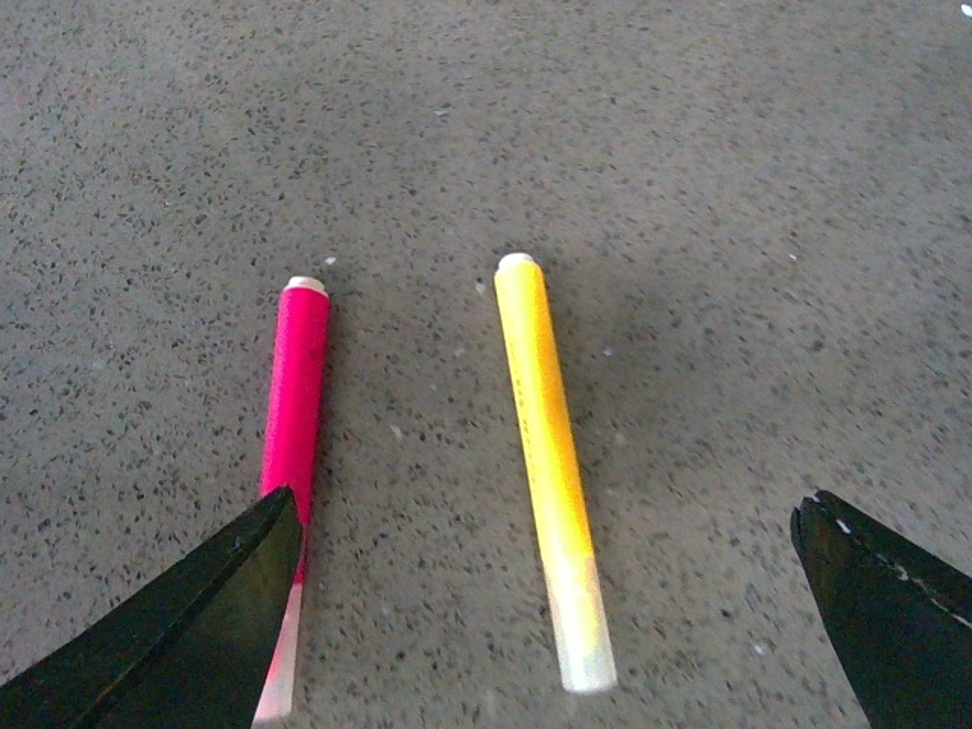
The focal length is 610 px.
How far off is the pink pen from whoever took this picture, in m?
0.194 m.

To center the gripper on the pink pen, go left or right?
Left.

